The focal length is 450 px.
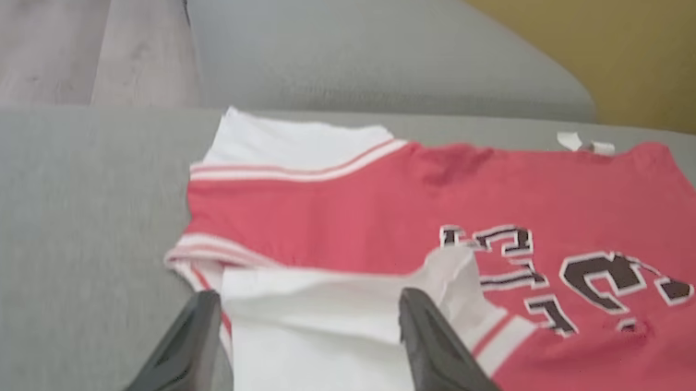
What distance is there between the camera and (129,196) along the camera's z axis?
0.847ft

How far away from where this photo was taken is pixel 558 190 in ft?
1.17

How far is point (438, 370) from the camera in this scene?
0.08m

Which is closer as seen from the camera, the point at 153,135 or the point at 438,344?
the point at 438,344

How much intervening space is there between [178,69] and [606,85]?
1081 millimetres

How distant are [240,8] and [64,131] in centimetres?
54.4

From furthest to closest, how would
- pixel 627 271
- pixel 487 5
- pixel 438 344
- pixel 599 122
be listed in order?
pixel 487 5 > pixel 599 122 > pixel 627 271 > pixel 438 344

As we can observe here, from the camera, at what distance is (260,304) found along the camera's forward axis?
0.644 ft

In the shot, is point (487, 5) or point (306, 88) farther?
point (487, 5)

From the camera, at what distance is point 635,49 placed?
2.508 ft

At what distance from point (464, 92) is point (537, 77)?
157 mm

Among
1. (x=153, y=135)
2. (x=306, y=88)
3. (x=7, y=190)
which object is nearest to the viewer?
(x=7, y=190)

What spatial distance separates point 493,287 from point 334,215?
0.10 meters

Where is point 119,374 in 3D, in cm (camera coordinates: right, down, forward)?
(-9.3, 7.2, 16.7)

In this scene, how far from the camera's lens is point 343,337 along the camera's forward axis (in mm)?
190

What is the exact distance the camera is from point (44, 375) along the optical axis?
0.523 ft

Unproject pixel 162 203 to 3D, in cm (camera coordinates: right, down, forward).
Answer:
(-10.9, 0.4, 26.0)

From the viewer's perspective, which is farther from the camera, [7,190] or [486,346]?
[7,190]

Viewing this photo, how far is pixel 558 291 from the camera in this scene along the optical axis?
10.14 inches

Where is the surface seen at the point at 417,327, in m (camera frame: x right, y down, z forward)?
(0.015, 0.028, 0.093)

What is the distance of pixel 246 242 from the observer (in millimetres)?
238

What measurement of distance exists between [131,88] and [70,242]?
110.8 cm

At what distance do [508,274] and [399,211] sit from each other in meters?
0.07
